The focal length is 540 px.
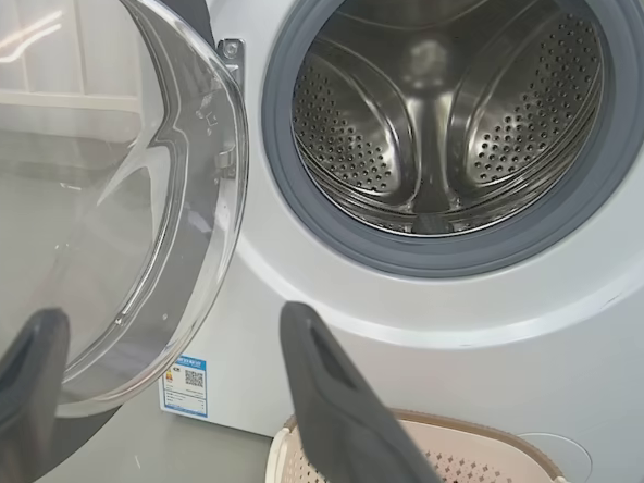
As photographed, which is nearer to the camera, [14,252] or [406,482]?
[406,482]

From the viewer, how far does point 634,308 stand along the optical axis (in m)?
0.56

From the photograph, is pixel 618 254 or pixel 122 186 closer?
pixel 122 186

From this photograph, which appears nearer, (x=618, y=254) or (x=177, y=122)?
(x=177, y=122)

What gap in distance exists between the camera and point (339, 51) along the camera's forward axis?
31.17 inches

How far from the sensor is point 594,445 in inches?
25.08

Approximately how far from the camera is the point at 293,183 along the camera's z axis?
0.56 metres

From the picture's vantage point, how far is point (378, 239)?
60.3cm

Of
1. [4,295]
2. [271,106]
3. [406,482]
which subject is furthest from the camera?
[271,106]

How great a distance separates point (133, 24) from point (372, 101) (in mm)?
559

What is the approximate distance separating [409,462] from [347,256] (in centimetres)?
53.0

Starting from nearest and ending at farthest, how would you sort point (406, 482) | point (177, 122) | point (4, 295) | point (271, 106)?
point (406, 482), point (4, 295), point (177, 122), point (271, 106)

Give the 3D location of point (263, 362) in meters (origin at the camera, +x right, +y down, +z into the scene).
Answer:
(-0.070, 0.151, 0.657)

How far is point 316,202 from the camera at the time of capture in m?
0.58

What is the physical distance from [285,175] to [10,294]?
0.33 metres

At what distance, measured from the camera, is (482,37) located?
2.364ft

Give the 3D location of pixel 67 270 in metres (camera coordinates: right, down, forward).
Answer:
(-0.159, 0.020, 0.312)

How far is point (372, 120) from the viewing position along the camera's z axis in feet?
2.79

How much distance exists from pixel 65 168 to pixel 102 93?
5.4cm

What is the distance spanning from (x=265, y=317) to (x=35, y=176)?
38.2 cm

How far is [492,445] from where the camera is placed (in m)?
0.63

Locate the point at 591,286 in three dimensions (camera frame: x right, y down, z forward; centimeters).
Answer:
(25.1, 4.3, 57.2)

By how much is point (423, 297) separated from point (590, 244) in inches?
6.24
